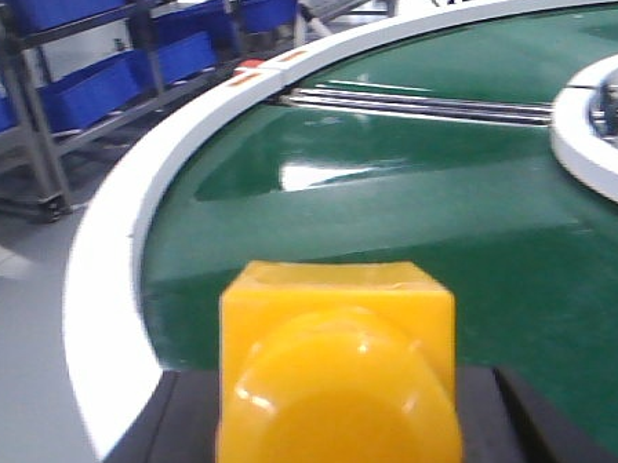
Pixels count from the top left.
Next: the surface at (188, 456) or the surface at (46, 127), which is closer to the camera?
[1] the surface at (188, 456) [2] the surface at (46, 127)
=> [1] the surface at (188, 456)
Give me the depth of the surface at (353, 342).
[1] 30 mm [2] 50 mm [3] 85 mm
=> [3] 85 mm
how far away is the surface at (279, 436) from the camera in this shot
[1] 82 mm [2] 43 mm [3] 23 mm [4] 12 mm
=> [1] 82 mm
